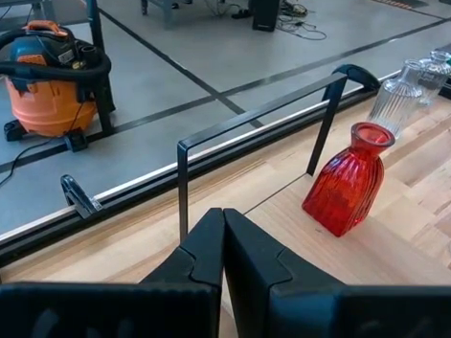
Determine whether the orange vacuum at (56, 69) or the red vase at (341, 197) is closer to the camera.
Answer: the red vase
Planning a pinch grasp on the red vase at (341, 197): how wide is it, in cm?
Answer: roughly 5.4 cm
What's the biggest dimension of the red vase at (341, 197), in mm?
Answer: roughly 115 mm
